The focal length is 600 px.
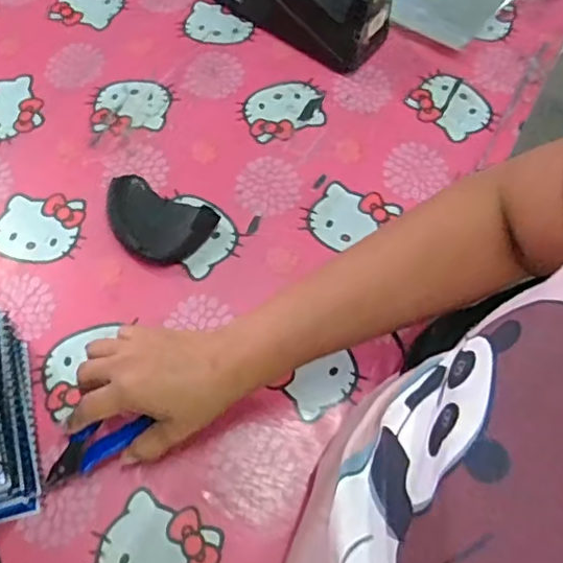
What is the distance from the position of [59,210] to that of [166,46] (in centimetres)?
23.6

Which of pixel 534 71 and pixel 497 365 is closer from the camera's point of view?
pixel 497 365

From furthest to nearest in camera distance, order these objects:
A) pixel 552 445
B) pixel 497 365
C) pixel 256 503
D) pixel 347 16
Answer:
pixel 347 16 → pixel 256 503 → pixel 497 365 → pixel 552 445

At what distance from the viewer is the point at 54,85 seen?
23.96 inches

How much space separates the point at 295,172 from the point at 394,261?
0.682 feet

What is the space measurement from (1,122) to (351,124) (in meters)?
0.36

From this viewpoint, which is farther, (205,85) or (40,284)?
(205,85)

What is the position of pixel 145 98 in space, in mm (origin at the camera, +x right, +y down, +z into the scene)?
(-143, -193, 602)

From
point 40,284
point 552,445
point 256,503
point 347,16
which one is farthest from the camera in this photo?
point 347,16

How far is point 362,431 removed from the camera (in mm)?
383

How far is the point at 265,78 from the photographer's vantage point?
0.63 metres

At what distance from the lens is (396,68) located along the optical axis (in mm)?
645

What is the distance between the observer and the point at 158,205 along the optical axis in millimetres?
539

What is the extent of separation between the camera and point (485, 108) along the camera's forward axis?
2.091ft

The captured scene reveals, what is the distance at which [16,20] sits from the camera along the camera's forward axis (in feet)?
2.10

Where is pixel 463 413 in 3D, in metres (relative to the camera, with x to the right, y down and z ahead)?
(0.074, 0.053, 0.274)

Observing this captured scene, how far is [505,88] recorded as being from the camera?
657 mm

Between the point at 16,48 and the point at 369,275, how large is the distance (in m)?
0.48

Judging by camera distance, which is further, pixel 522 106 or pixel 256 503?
pixel 522 106

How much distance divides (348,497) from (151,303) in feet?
0.81

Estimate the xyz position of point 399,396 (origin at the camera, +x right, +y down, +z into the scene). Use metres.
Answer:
(0.067, 0.065, 0.377)

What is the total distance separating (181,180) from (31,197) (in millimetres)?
145

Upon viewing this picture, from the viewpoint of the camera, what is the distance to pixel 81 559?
0.44 metres
